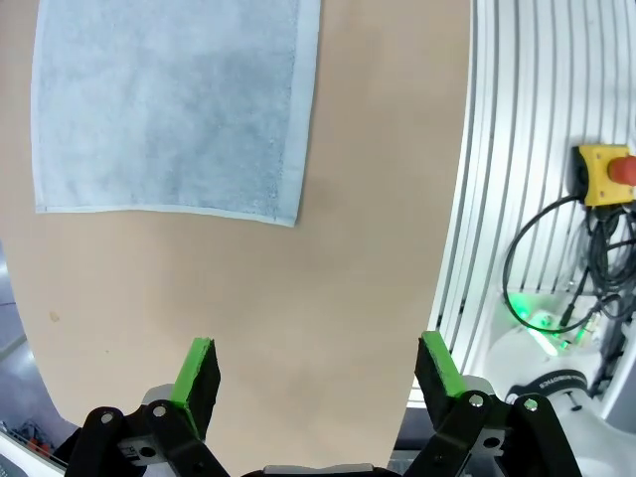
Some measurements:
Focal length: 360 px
> Tell me the distance from the viewpoint to the surface at (584,189). Measure in metres.
0.386
> How far away from the viewer does the surface at (392,68) sit? Measure in metres.
0.278
> How far does the camera sit from the surface at (292,412)? Measure in metres.
0.416
> distance camera the surface at (51,71)
Measure in metres.
0.302
> Work out how far the surface at (145,311) is from the surface at (51,71). Measure in metres.
0.314
